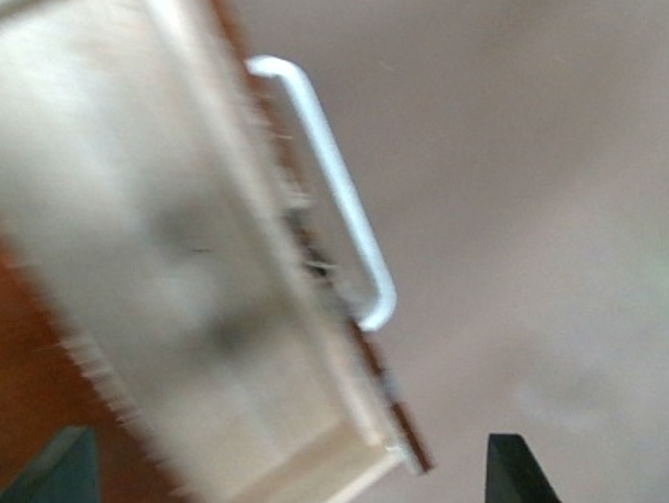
Prompt: depth of the surface at <40, 385>
A rough figure will do.
Response: 0.26 m.

Prompt: Between the surface at <533, 267> and the surface at <212, 109>, which is further from where the shot was taken?
Response: The surface at <533, 267>.

Prompt: Hey, which is nearer the camera, the surface at <535, 493> or the surface at <597, 229>?
Response: The surface at <535, 493>.

Prompt: How far does the surface at <491, 145> lie from the point of view of this shot? A rough figure will do.
Response: 0.58 m.

